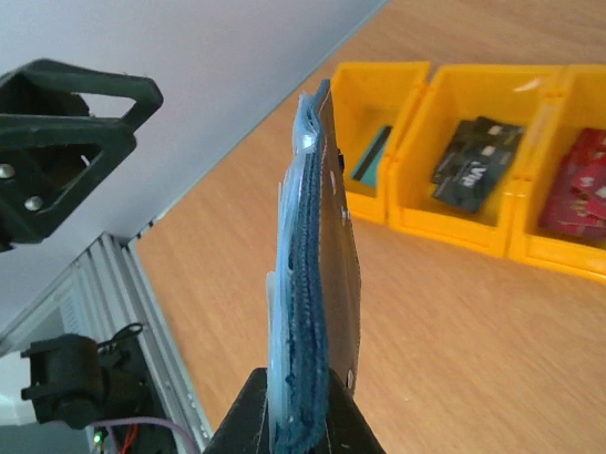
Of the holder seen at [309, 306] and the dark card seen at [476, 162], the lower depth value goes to the holder.
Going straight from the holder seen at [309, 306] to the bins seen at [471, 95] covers 46 centimeters.
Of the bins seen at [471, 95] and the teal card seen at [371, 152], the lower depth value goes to the bins.
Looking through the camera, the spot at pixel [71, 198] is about 22 centimeters away.
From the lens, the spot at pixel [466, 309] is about 42 centimeters away.
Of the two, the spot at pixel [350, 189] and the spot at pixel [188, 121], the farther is the spot at pixel [188, 121].
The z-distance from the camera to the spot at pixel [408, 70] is 49 centimeters.
